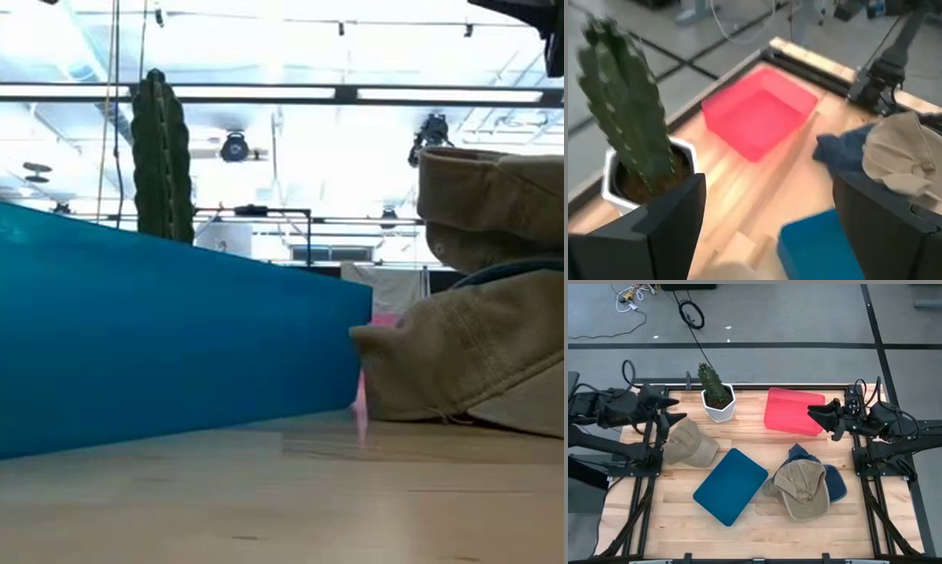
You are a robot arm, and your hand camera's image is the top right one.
The straight-line distance between the gripper tips and the cactus seen at <625, 101> is 164 millimetres.
